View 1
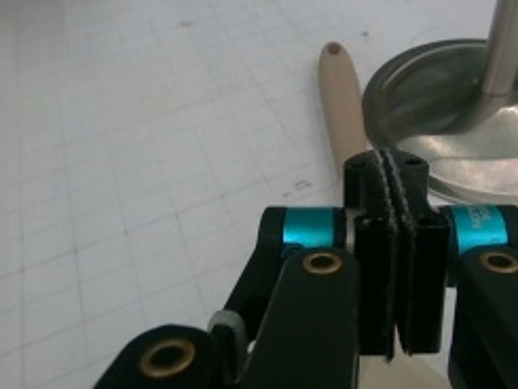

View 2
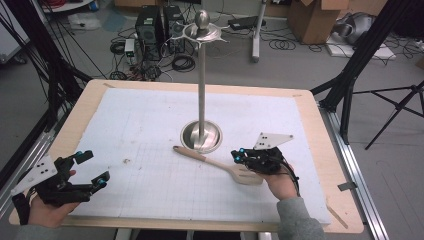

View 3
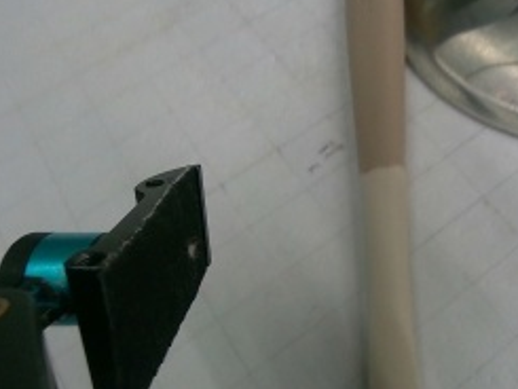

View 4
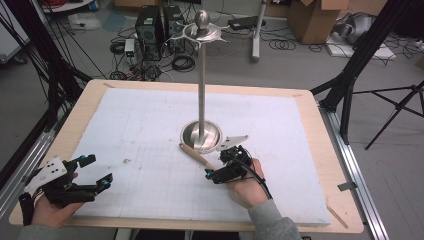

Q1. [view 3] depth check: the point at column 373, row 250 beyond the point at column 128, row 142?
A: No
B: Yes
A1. A

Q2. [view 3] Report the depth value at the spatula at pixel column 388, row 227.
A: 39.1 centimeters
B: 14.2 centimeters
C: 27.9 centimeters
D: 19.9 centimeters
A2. B

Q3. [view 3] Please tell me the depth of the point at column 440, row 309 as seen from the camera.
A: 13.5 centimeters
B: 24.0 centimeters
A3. A

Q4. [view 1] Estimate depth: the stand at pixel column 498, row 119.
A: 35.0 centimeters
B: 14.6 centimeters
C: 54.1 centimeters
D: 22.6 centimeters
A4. D

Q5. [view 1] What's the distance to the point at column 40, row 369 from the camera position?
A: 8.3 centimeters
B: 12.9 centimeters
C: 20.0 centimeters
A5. C

